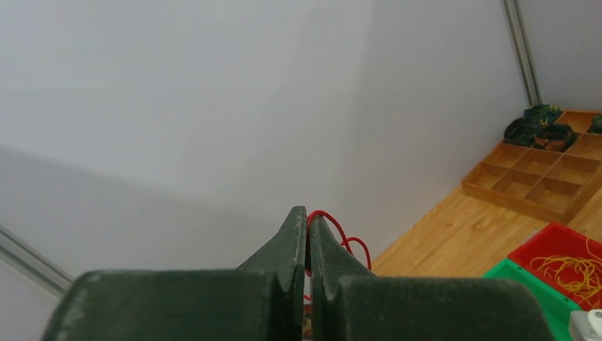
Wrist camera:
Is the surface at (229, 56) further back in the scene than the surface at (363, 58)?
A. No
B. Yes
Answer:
A
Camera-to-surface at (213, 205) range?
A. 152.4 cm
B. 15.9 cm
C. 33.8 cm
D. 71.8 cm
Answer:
D
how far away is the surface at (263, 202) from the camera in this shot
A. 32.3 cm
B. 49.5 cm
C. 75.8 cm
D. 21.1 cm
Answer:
C
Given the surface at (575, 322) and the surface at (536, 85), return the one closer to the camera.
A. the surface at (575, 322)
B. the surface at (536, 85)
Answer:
A
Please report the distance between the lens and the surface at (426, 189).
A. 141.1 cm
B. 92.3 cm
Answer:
B
